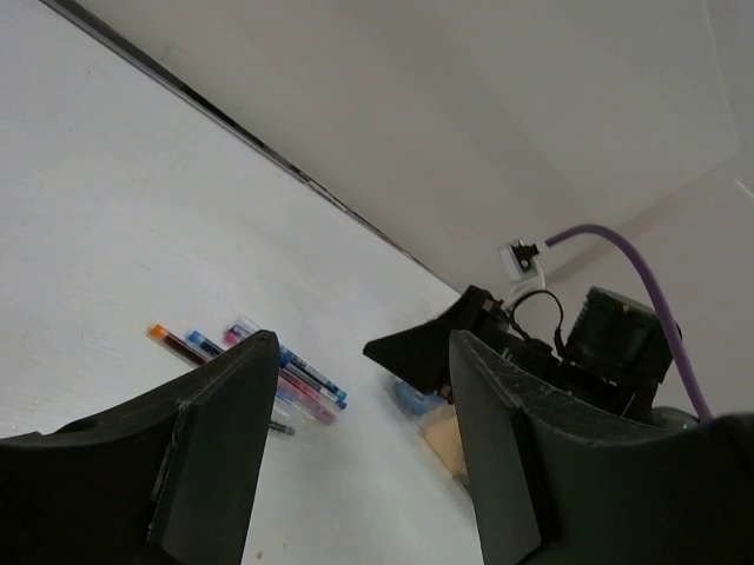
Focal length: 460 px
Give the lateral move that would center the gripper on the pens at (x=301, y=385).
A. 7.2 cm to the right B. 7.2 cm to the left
B
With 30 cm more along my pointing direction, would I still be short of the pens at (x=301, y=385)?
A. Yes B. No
B
